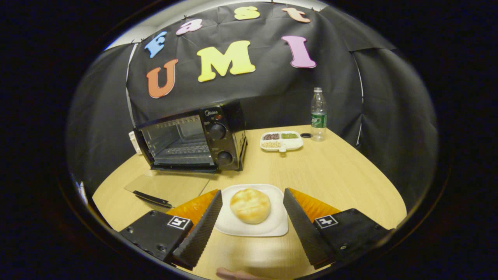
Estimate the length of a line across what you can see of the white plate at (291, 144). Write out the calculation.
Real span ≈ 15.5 cm
Edges: (260, 143), (301, 140)
Apparent span = sqrt((301 - 260)^2 + (143 - 140)^2) = 41 px
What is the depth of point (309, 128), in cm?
55.2
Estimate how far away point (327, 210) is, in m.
0.08
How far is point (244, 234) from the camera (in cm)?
15.4
